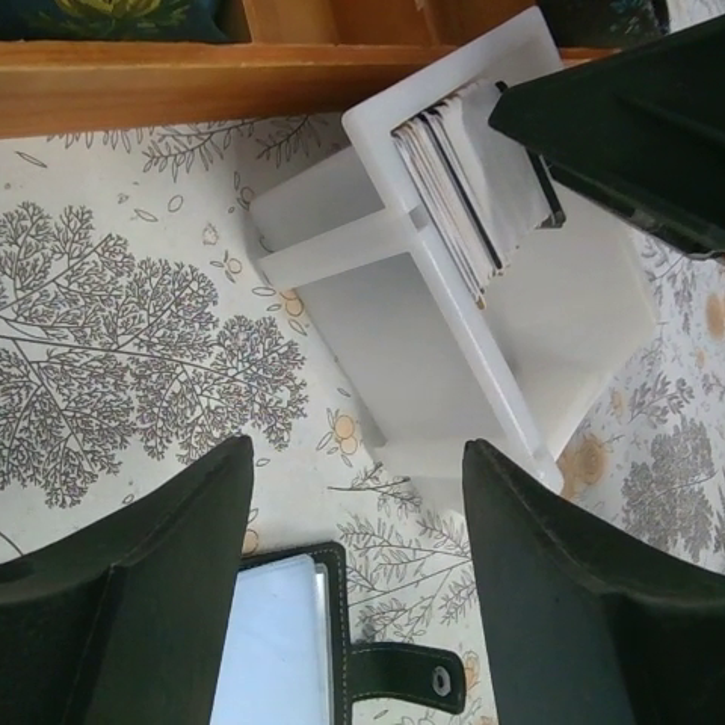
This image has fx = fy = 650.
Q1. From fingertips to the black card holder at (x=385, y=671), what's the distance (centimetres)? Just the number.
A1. 14.4

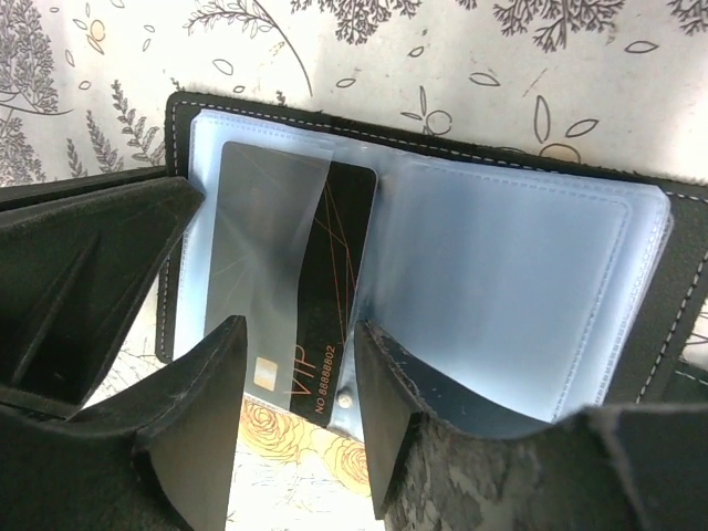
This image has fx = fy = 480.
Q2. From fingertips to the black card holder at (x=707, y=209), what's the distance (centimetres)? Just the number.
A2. 10.6

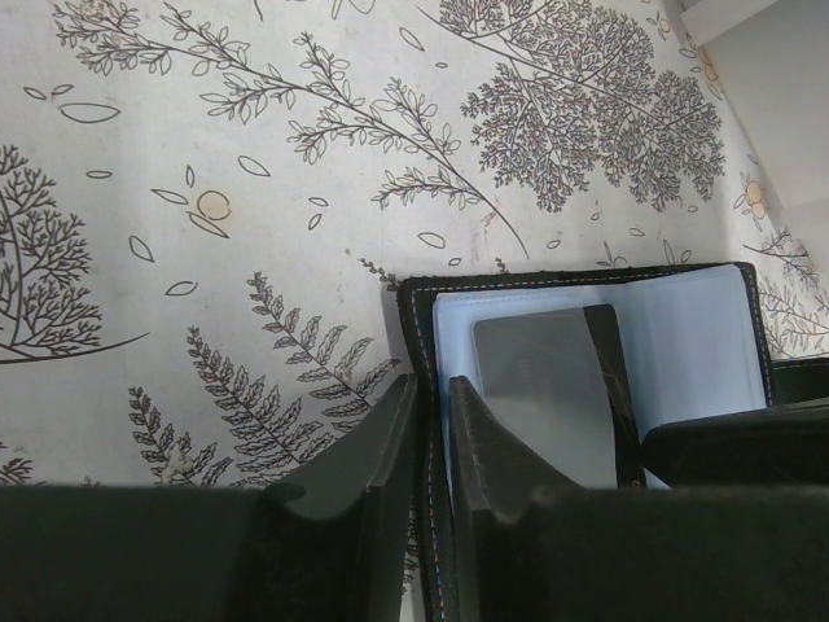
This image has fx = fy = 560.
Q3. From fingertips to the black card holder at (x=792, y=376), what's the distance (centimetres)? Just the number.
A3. 15.9

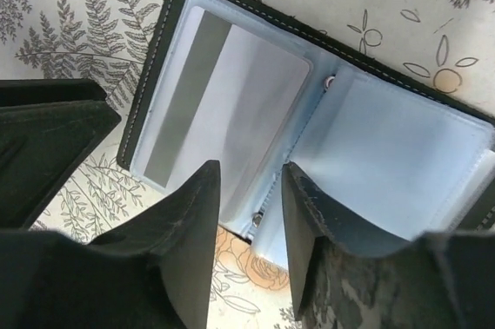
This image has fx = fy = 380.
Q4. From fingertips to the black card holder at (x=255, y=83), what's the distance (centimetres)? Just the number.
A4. 3.5

